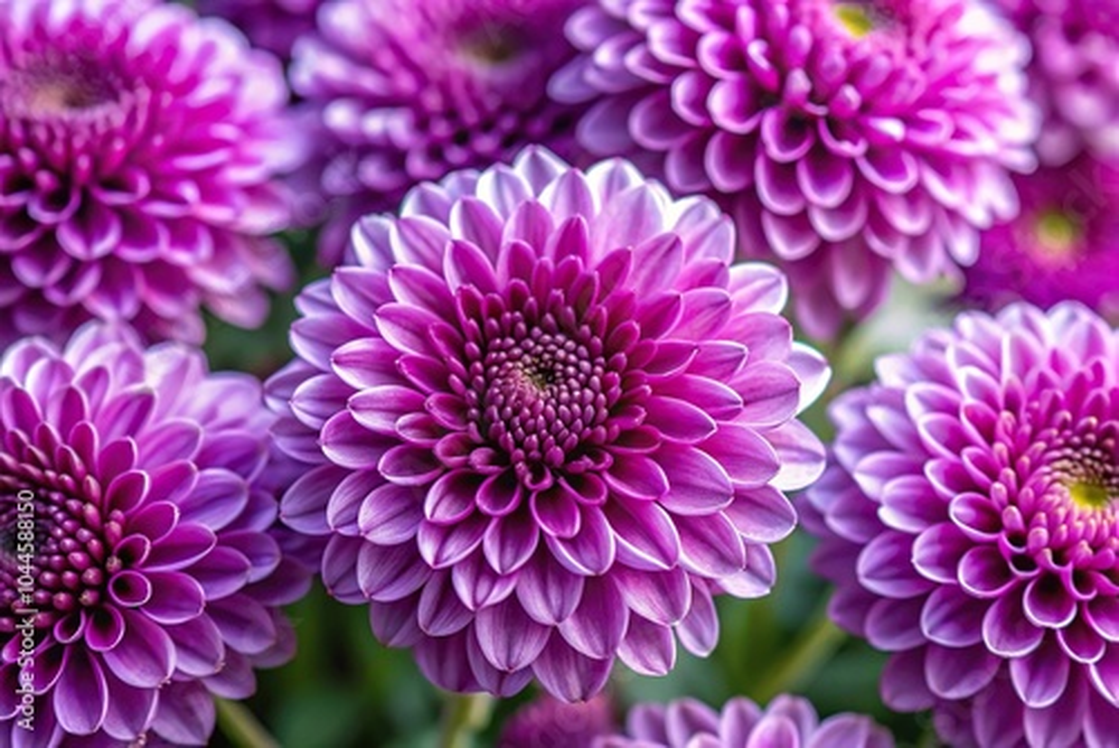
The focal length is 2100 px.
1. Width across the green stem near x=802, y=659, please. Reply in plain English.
I'd put it at 0.5 cm.
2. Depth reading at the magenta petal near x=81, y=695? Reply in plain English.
Around 23.6 cm.
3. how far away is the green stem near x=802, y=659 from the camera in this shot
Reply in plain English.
29.6 cm.
